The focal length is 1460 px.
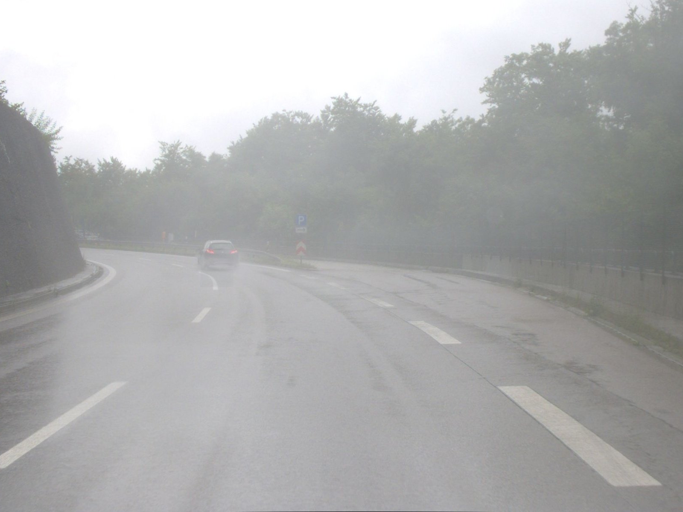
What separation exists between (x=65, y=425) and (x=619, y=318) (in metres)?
16.6

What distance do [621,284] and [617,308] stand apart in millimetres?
5390

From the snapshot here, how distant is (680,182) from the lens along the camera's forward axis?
5418 cm

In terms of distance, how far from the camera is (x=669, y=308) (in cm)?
2651

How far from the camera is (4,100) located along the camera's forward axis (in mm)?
45695

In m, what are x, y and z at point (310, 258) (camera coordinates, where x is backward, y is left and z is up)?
(-73.66, 1.57, -0.12)

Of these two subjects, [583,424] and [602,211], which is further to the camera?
[602,211]

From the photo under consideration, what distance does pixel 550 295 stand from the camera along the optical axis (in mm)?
40418

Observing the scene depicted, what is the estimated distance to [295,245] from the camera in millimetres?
73741

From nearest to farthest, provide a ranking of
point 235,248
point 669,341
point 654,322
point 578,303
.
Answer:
point 669,341 < point 654,322 < point 578,303 < point 235,248

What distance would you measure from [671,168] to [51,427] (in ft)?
148

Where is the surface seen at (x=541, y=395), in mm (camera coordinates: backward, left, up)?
(-13835, -1896, -1316)

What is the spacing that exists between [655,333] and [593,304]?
10.0m

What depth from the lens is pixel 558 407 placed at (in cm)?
1276

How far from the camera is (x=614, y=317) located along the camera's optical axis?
27.2 meters

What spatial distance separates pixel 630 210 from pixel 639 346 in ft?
112

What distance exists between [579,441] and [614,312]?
58.7 feet

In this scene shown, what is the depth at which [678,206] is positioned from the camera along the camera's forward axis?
53319 millimetres

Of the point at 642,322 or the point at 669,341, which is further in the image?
the point at 642,322

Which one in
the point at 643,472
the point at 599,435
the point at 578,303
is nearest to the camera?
the point at 643,472

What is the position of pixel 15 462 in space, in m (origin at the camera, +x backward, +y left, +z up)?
(-9.82, 2.18, -1.37)

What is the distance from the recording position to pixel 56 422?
39.1ft
